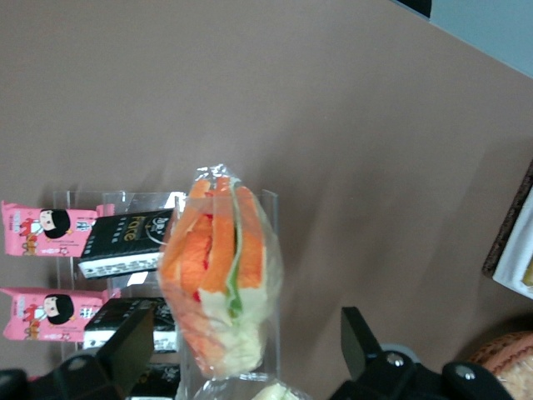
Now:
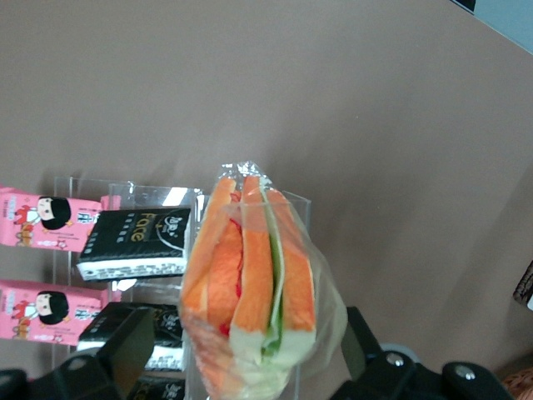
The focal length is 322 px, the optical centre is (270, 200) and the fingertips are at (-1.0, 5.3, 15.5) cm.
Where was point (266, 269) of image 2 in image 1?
[229, 248]
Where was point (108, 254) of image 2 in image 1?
[105, 253]
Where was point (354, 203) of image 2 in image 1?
[329, 197]
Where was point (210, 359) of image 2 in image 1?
[189, 324]
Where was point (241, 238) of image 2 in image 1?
[211, 227]
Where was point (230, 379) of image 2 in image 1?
[209, 343]
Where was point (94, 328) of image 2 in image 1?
[97, 320]
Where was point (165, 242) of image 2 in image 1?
[153, 240]
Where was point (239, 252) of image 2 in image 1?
[207, 237]
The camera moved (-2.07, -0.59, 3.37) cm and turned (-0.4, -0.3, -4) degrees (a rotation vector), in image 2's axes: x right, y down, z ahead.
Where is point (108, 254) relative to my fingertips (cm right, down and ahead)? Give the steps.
In image 1: (105, 253)
Lens distortion: small
With the camera's turn undone = (105, 253) rotated by (0.4, 0.3, 4) degrees = (104, 239)
Parallax in y = 239 − 254 = -15 px
Pixels from centre = 239 − 200 = 39 px
Depth = (focal length × move down − pixels from centre × move ahead) / parallax = (322 × (-0.59) − 39 × 3.37) / (-15) = (-189.98 − 131.43) / (-15) = -321.41 / (-15) = 21.4 cm
Right of the camera = (x − centre x) × depth / focal length = (108 − 270) × 21.4 / 322 = -10.8 cm
Down from the camera = (y − centre y) × depth / focal length = (254 − 200) × 21.4 / 322 = 3.6 cm
Offset = (right, down, depth) − fingertips = (-10.8, 3.6, 21.4) − (-1.0, 5.3, 15.5) = (-9.8, -1.7, 5.9) cm
Would closing now pinch that exact spot? no
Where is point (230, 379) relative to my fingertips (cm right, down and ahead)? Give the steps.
In image 1: (209, 343)
Lens distortion: small
With the camera's turn undone = (209, 343) rotated by (0.4, 0.3, 4) degrees = (201, 336)
Parallax in y = 336 − 379 = -43 px
Pixels from centre = 336 − 200 = 136 px
Depth = (focal length × move down − pixels from centre × move ahead) / parallax = (322 × (-0.59) − 136 × 3.37) / (-43) = (-189.98 − 458.32) / (-43) = -648.3 / (-43) = 15.1 cm
Right of the camera = (x − centre x) × depth / focal length = (230 − 270) × 15.1 / 322 = -1.9 cm
Down from the camera = (y − centre y) × depth / focal length = (379 − 200) × 15.1 / 322 = 8.4 cm
Offset = (right, down, depth) − fingertips = (-1.9, 8.4, 15.1) − (-1.0, 5.3, 15.5) = (-0.9, 3.1, -0.4) cm
Would closing now pinch that exact spot? no
